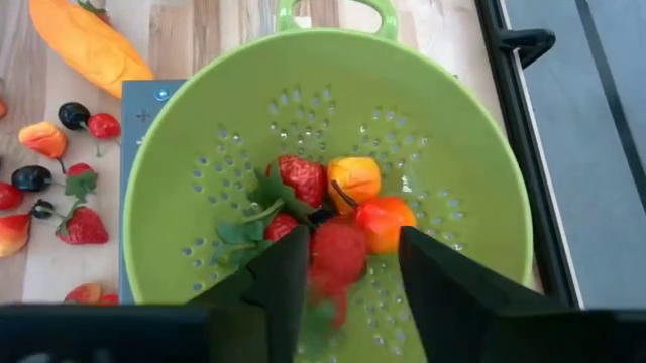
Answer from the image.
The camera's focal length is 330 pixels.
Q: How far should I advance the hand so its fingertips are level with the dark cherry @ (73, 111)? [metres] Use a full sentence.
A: Only counting the approach direction, the dark cherry @ (73, 111) is forward of the fingertip plane by 0.195 metres.
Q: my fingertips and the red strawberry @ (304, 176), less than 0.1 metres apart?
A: yes
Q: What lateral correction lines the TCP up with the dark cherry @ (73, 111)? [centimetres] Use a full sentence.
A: For the fingers to line up with the dark cherry @ (73, 111), the hand should shift 23.3 centimetres to the left.
